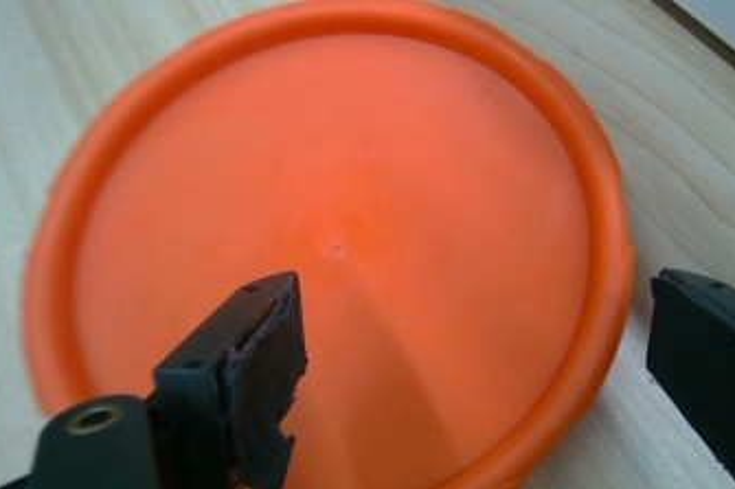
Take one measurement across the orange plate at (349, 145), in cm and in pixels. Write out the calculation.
Real size ≈ 14.5 cm
Opposite edges: (29, 262), (630, 262)
Size in pixels = 630 - 29 = 601 px
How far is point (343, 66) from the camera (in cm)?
14.4
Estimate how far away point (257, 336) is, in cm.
7.0
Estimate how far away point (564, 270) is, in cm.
10.6
